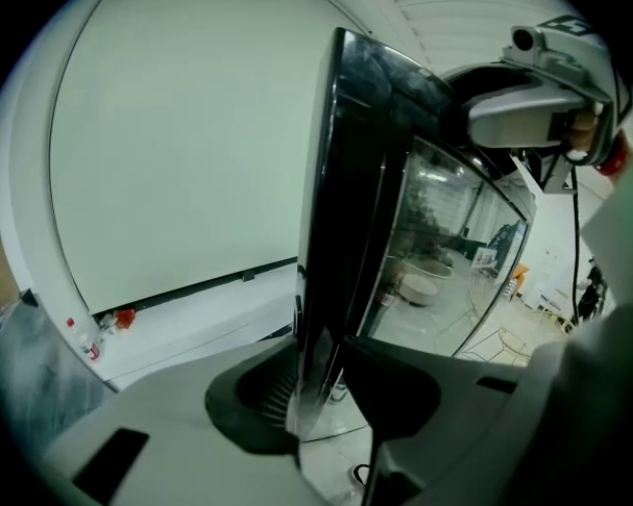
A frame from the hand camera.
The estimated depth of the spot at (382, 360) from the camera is 6.1 cm.
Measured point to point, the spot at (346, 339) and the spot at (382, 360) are 3.4 cm apart.
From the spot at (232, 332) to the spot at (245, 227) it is 57.7 cm.
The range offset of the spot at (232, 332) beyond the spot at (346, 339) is 64.4 cm.
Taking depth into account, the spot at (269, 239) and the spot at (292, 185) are 36.3 cm apart.
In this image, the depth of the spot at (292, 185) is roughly 92.1 cm.
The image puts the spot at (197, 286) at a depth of 79.5 cm.
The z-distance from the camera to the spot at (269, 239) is 95.8 cm.
